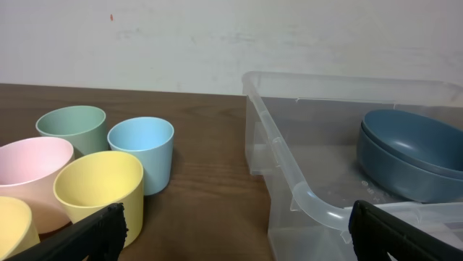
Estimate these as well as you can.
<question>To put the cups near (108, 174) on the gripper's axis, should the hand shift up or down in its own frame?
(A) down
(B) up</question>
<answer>(A) down</answer>
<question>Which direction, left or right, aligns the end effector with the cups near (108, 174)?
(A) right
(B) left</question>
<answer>(B) left</answer>
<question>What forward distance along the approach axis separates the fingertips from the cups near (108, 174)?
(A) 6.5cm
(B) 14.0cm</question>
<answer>(B) 14.0cm</answer>
